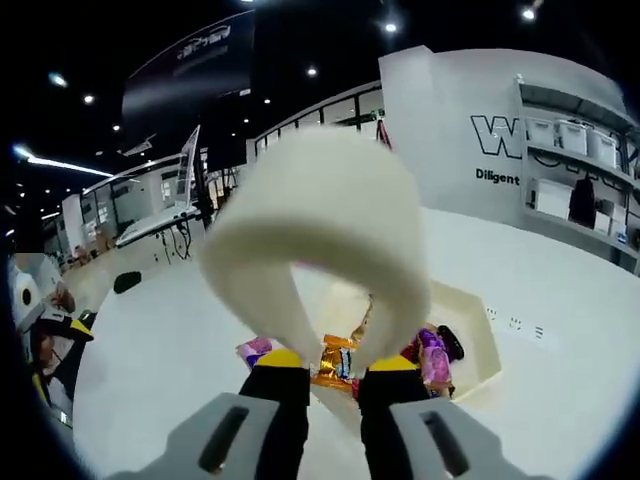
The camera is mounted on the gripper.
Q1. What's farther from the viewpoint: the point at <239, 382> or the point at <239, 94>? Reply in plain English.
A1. The point at <239, 94> is farther.

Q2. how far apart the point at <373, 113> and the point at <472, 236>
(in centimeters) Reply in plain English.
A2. My estimate is 325.6 cm.

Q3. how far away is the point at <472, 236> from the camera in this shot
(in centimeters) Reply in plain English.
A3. Around 49.9 cm.

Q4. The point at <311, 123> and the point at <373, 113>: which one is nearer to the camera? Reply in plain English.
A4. The point at <373, 113>, it seems.

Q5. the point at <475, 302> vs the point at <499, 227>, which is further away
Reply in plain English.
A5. I'd go with the point at <499, 227>.

